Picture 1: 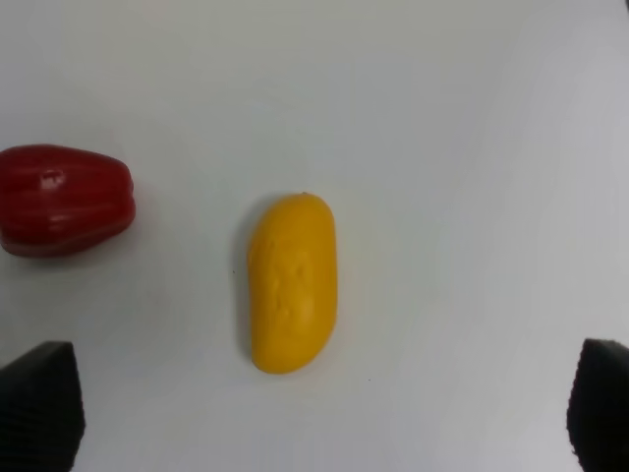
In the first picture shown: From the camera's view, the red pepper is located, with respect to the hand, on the left.
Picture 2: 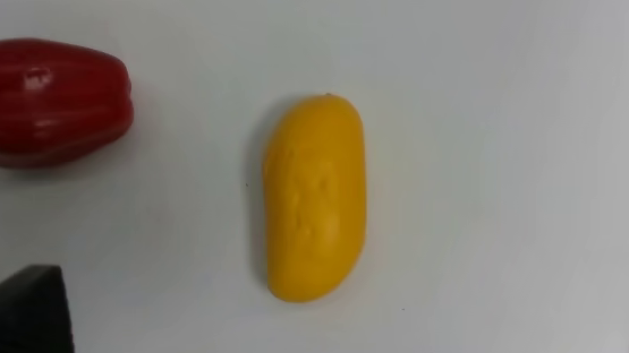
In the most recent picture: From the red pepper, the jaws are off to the right as seen in the photo.
